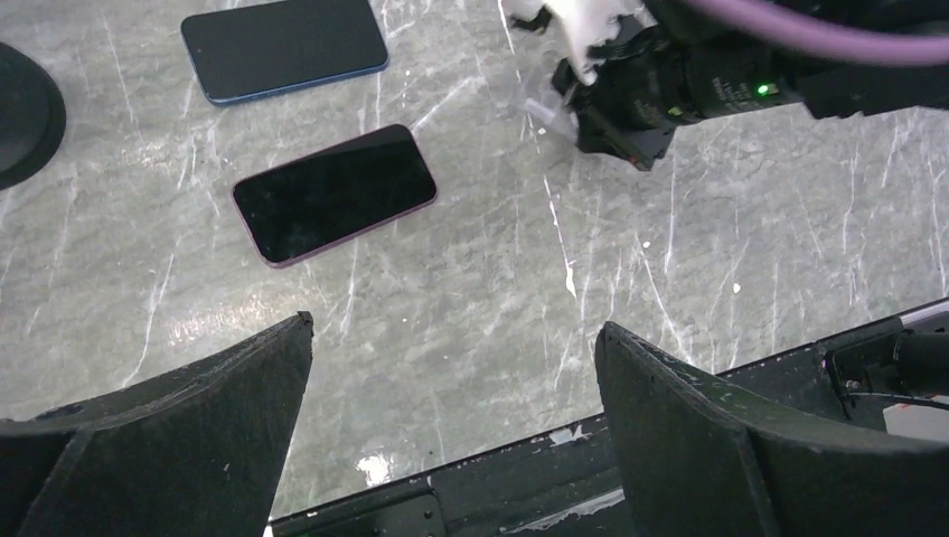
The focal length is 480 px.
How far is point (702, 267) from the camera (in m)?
0.462
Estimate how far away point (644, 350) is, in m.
0.112
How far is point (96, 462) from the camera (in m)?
0.064
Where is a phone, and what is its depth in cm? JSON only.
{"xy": [268, 49], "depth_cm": 37.6}
